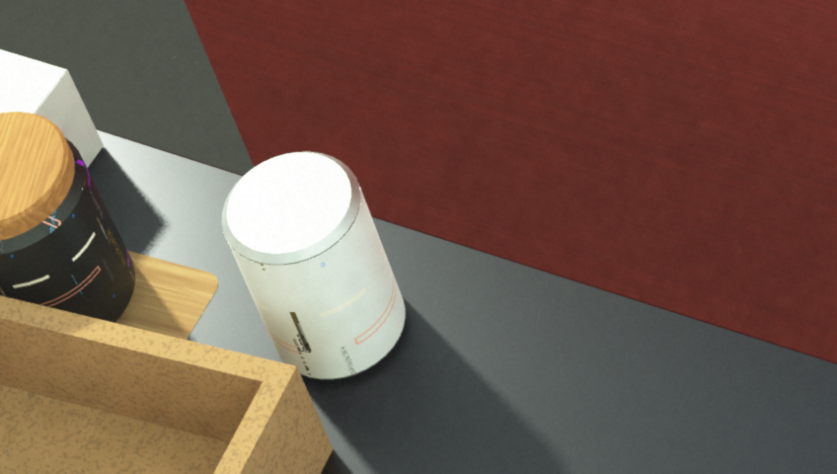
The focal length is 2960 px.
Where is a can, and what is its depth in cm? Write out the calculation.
Location: (314, 265)
Endpoints: (269, 159), (363, 370)
Apparent size = √((363 − 269)² + (370 − 159)²) = 231 px
Real size ≈ 12.6 cm
Depth = focal length × real size / apparent size = 2960 × 12.6 / 231 = 161.5 cm
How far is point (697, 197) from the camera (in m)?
2.084
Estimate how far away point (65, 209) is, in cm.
156.8
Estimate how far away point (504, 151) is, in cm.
217.0
